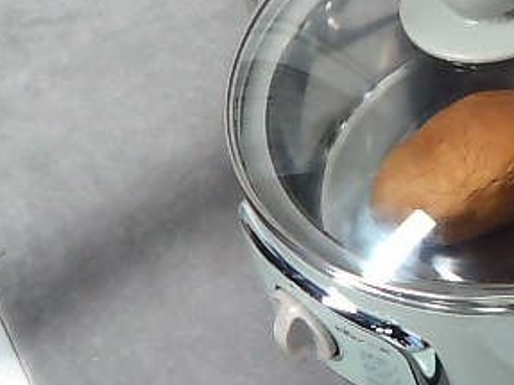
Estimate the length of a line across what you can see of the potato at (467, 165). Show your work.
Physical size ~ 5.9 cm
Opposite edges: (434, 115), (506, 224)
Apparent size = sqrt((506 - 434)**2 + (224 - 115)**2) = 131 px
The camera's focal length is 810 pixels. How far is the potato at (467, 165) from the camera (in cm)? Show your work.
Distance = focal length * physical size / apparent size = 810 * 5.9 / 131 = 36.5 cm
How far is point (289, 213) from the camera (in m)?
0.34
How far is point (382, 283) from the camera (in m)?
0.30
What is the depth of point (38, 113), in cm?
61.3
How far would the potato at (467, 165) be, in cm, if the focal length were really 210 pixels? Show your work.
Distance = focal length * physical size / apparent size = 210 * 5.9 / 131 = 9.5 cm
